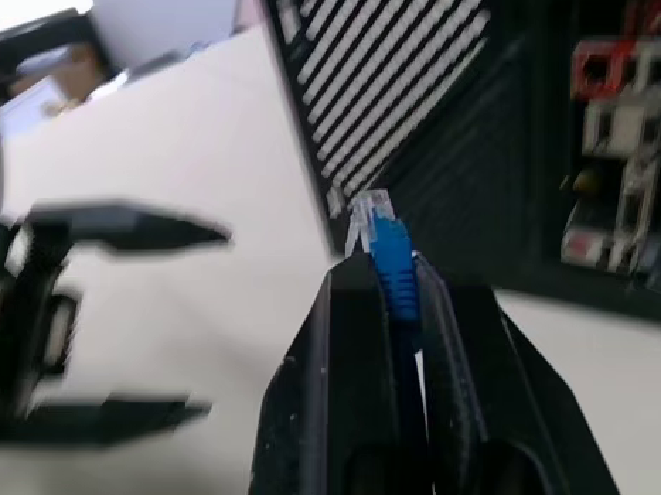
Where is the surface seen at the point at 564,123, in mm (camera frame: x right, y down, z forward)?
(91, -48, 213)

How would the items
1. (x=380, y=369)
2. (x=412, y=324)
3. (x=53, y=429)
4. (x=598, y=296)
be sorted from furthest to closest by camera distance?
(x=598, y=296) > (x=53, y=429) > (x=412, y=324) > (x=380, y=369)

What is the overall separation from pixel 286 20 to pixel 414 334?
0.194 metres

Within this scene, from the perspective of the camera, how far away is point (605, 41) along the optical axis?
0.186 meters

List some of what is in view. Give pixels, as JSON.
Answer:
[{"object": "blue ethernet cable", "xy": [389, 260]}]

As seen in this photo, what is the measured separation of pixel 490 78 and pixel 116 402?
0.603 feet

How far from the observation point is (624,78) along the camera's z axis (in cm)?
19.2

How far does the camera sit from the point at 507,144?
23.1cm

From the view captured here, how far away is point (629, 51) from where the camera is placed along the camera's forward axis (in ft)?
0.606

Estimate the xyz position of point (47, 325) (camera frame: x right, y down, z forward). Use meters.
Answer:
(-0.110, 0.030, 0.218)

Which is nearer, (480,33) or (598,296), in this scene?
(480,33)

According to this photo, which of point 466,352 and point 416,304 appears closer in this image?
point 466,352

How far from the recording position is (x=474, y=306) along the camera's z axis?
7.4cm

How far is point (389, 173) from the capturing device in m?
0.271

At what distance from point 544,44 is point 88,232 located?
0.186m

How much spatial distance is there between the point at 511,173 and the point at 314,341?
190 millimetres

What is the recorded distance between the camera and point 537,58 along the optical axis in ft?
0.658

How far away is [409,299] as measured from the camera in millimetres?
89
